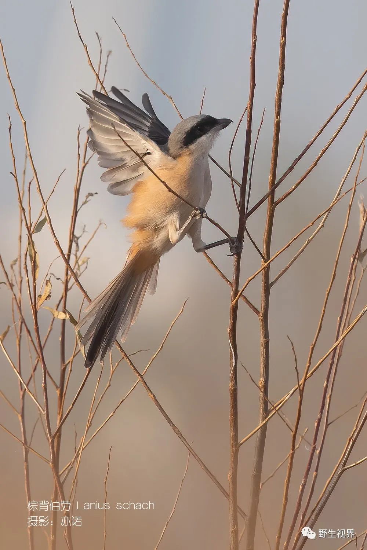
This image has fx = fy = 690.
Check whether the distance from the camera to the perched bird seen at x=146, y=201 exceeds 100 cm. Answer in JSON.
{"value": false}
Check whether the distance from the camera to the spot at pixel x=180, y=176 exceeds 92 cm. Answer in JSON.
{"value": false}
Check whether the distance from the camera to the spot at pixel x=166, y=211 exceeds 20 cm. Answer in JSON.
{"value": true}
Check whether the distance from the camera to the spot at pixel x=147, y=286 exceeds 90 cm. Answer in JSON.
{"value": false}
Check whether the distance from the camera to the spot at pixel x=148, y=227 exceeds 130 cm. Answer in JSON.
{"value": false}
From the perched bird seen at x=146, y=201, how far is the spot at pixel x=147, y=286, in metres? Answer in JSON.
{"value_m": 0.070}
